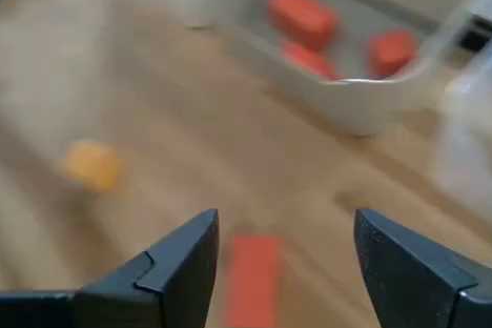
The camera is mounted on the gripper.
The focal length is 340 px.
The TCP, moving up or down in the tool frame to center on the red block, needs to go 3.9 inches down.
Depth-wise, along the approach, the red block lies in front of the fingers by 3.7 inches.
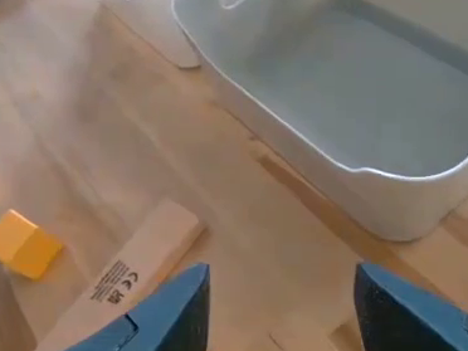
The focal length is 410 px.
The TCP, moving up or down in the tool frame to center on the grey bin near (405, 89), needs to go 1.4 inches up.
Depth-wise, along the approach, the pale bar near (121, 284) lies in front of the fingers by 4.5 inches.
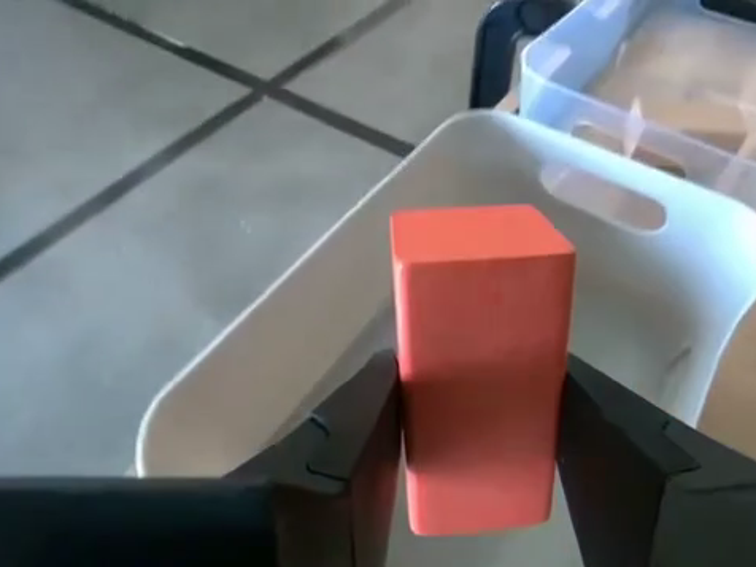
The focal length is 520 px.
The TCP, moving up or down in the tool frame to center on the red block near (483, 358), needs to go 0.6 inches up.
